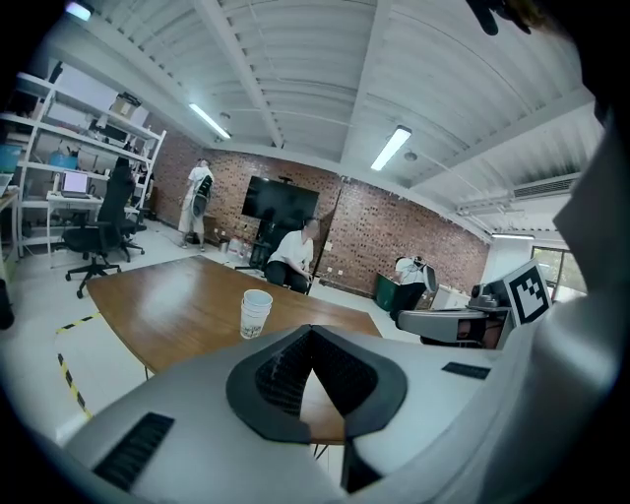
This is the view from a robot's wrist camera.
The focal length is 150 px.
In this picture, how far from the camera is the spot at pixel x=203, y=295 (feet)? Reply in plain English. In this image, the depth of the spot at pixel x=203, y=295 is roughly 1.4ft.
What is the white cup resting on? The brown wooden table
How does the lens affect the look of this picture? It gives a wide fisheye view, with curved lines and dark corners.
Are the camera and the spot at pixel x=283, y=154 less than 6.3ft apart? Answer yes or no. No.
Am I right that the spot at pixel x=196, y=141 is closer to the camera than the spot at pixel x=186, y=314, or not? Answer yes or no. No.
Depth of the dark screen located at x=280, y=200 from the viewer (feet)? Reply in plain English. The camera depth at the dark screen located at x=280, y=200 is 7.8ft.
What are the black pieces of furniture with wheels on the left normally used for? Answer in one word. Sitting
